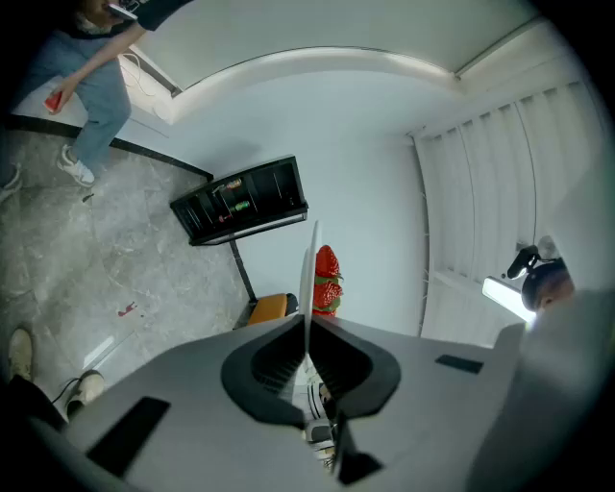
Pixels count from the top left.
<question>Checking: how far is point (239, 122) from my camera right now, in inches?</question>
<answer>31.3</answer>
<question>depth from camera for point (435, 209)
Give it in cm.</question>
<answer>154.8</answer>
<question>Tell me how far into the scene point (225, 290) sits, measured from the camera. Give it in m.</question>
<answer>1.401</answer>
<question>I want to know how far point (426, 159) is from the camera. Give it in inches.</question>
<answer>55.9</answer>
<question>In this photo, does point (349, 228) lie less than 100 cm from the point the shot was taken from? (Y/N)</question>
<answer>N</answer>
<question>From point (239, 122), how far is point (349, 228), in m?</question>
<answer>1.505</answer>
